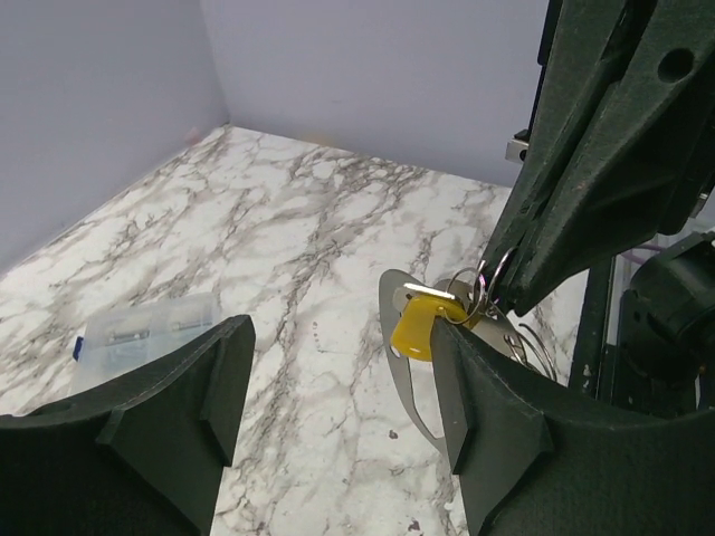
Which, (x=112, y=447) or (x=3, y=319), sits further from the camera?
(x=3, y=319)

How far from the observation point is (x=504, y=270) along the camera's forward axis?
0.435ft

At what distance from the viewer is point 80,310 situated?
0.529 meters

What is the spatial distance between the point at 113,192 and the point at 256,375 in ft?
1.496

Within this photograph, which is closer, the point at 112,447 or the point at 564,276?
the point at 112,447

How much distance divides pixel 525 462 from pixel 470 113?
26.86 inches

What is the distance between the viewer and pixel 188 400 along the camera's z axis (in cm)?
9.3

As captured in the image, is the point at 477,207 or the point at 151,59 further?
the point at 151,59

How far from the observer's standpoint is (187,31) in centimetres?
74.3

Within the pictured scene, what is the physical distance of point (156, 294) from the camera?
21.50 inches

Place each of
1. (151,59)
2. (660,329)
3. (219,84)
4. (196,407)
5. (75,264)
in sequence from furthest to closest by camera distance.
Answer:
(219,84) → (151,59) → (75,264) → (660,329) → (196,407)

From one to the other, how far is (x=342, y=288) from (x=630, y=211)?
0.405 m

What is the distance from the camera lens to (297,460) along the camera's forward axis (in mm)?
393

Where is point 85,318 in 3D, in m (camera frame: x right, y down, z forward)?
(-0.331, 0.054, 0.520)

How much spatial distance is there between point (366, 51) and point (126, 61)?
369mm

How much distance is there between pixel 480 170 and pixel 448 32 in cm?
21.7

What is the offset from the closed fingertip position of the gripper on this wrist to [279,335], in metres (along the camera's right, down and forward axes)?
(-0.085, 0.051, 0.346)

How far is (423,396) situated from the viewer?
436 millimetres

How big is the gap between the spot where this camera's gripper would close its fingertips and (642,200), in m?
0.118

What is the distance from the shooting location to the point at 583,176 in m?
0.126

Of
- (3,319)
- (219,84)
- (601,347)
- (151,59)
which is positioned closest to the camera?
(601,347)

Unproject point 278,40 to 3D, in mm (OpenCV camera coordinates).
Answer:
(-140, -394, 736)

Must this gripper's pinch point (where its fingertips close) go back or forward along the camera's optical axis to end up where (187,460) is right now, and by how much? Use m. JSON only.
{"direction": "back", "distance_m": 0.056}

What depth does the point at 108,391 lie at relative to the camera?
83 mm

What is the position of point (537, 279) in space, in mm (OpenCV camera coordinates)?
(52, 2, 128)

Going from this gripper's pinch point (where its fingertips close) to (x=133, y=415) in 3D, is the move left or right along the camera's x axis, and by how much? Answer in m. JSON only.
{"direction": "left", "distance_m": 0.031}

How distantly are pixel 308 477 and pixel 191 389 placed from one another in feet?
1.070
